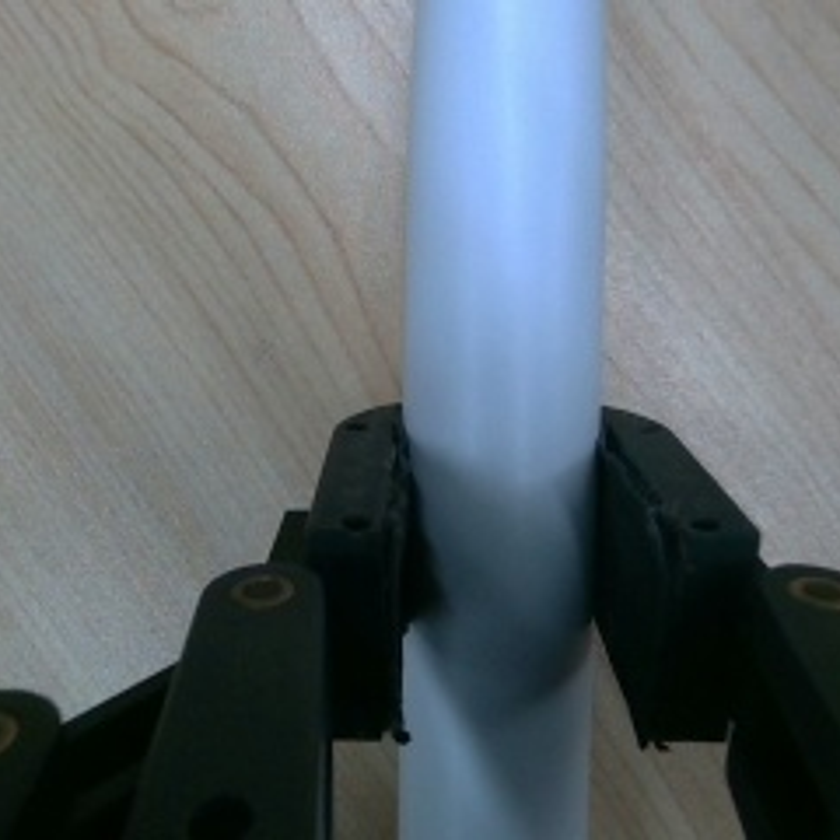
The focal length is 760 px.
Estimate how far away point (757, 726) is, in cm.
6.9
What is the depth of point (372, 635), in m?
0.073
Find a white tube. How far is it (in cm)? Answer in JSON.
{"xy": [509, 54], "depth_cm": 7.9}
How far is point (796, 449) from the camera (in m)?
0.109
